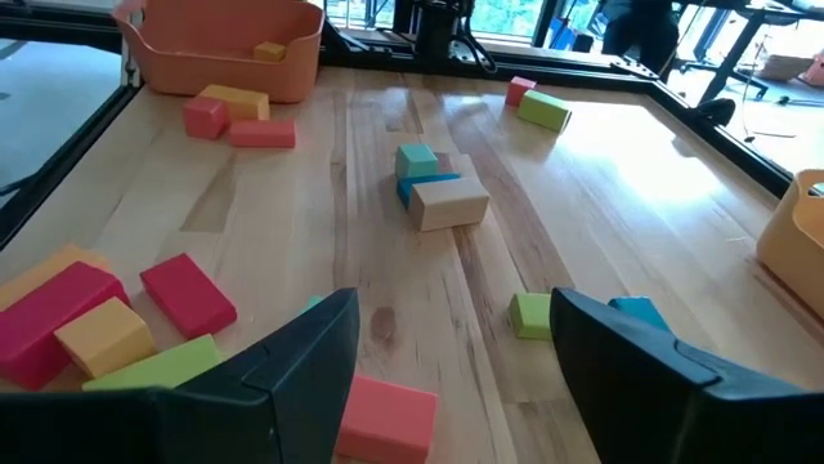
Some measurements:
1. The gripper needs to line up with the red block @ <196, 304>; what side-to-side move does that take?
14.5 cm to the left.
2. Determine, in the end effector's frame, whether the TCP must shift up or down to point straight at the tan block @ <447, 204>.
Down.
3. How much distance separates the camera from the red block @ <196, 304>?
Roughly 24.9 cm.
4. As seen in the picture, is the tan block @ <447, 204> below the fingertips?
No.
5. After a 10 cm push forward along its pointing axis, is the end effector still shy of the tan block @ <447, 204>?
Yes.
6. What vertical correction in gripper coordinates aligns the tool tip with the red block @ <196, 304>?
7.2 cm down.
